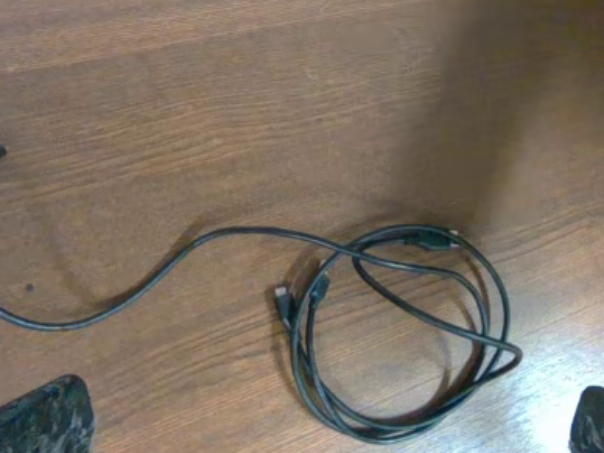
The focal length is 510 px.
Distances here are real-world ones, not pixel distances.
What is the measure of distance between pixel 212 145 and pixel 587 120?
1.318ft

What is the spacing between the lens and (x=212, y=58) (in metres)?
0.445

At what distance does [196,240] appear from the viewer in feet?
1.332

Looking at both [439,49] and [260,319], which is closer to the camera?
[260,319]

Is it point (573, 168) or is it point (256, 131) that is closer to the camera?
point (256, 131)

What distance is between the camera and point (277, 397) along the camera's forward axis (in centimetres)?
39.8

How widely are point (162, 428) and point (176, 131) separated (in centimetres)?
23.1

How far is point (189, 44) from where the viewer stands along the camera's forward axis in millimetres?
443

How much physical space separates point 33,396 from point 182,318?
317mm

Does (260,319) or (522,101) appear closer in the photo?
(260,319)

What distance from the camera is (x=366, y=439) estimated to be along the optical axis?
1.317ft

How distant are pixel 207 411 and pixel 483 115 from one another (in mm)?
374

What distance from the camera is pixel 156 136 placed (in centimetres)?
42.0

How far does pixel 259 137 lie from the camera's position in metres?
0.439

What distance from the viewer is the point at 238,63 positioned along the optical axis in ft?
1.475

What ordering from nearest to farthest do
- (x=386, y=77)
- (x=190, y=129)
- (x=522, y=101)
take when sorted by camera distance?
(x=190, y=129) < (x=386, y=77) < (x=522, y=101)

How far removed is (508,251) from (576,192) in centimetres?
11.2

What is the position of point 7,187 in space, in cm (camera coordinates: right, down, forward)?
(-21.6, -2.9, 38.7)

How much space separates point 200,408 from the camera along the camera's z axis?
0.384 metres

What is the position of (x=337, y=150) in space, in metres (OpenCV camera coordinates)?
(0.032, -0.068, 0.453)

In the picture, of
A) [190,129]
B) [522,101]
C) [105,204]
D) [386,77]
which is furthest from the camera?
[522,101]

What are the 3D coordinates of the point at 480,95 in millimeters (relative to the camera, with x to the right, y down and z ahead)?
(182, -133, 502)

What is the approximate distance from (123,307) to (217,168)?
5.14 inches
